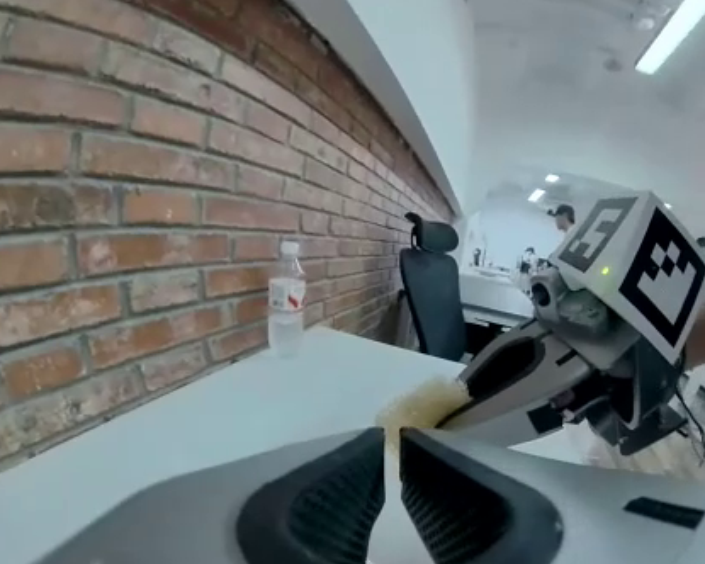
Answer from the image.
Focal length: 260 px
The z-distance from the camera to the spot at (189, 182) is 13.7 inches.
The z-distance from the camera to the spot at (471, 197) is 109.6 inches.
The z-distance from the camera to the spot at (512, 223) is 167.9 inches.
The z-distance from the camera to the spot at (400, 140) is 40.4 inches.
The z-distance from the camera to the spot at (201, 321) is 15.8 inches.
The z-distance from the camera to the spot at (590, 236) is 4.6 inches.
